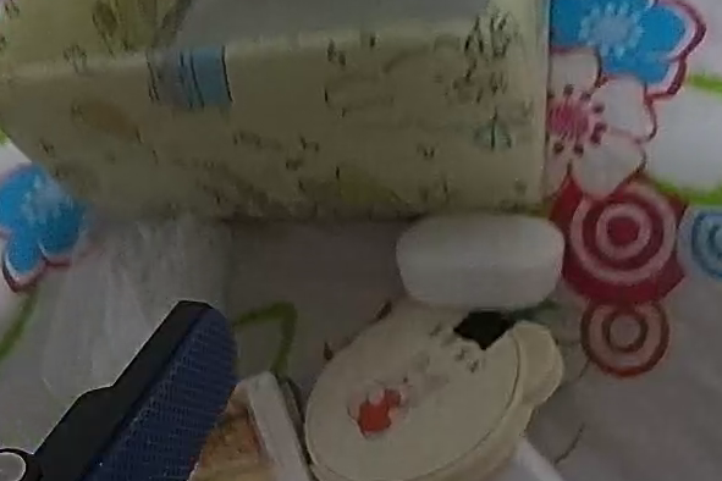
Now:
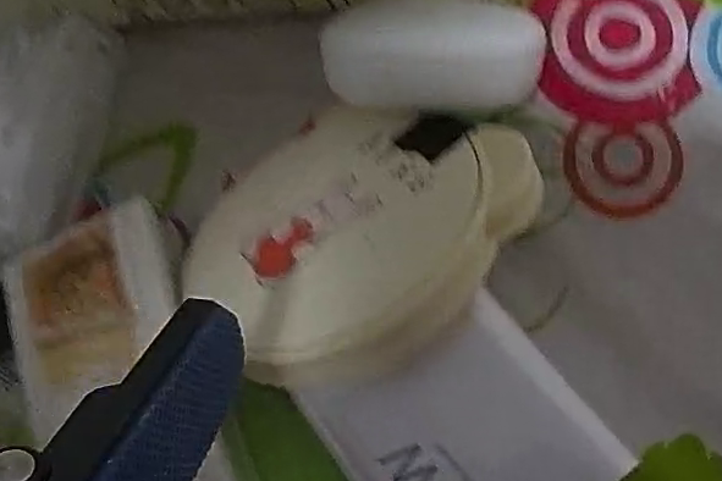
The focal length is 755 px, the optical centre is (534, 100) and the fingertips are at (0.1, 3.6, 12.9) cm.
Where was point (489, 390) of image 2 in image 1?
out of view
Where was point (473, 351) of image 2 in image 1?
[516, 479]
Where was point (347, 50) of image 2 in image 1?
[417, 264]
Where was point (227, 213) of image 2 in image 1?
[331, 379]
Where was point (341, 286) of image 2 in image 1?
[423, 439]
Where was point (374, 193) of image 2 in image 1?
[442, 371]
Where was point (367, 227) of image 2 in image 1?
[439, 397]
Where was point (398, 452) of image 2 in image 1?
out of view
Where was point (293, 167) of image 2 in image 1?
[379, 346]
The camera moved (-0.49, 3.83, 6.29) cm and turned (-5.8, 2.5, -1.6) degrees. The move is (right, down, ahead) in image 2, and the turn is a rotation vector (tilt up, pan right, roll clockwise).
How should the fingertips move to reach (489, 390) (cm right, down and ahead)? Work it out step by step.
Match in image 1: out of view, so can't triangulate
Depth by eye ≈ 13.3 cm
Right of the camera ≈ -0.8 cm
Down from the camera ≈ 5.4 cm
From the fingertips = (right, down, depth) − fingertips = (-0.8, 5.4, 13.3) − (0.1, 3.6, 12.9) = (-0.9, 1.8, 0.4) cm
If I closed now, would that point be between the fingertips? maybe
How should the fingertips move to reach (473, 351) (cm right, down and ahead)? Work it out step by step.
Match in image 1: (516, 479)
Lens distortion: too large to triangulate
Depth by eye ≈ 13.8 cm
Right of the camera ≈ -1.2 cm
Down from the camera ≈ 4.8 cm
From the fingertips = (right, down, depth) − fingertips = (-1.2, 4.8, 13.8) − (0.1, 3.6, 12.9) = (-1.3, 1.2, 0.9) cm
If I closed now, would that point be between the fingertips? maybe
